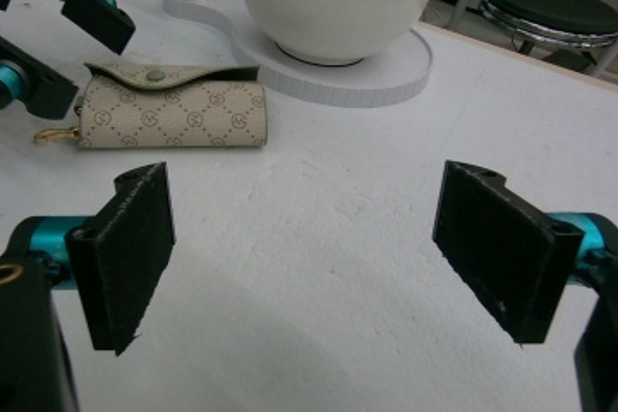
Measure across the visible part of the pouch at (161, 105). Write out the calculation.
Actual size ≈ 10.0 cm
Edges: (79, 105), (265, 105)
Size in pixels = 265 - 79 = 186 px
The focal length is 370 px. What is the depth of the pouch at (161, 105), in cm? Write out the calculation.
Depth = focal length · actual size / size in pixels = 370 · 10.0 / 186 = 19.9 cm
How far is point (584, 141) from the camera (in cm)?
26.3
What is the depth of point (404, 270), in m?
0.17
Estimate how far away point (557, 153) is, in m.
0.25
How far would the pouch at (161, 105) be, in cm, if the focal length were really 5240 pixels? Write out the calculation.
Depth = focal length · actual size / size in pixels = 5240 · 10.0 / 186 = 281.7 cm
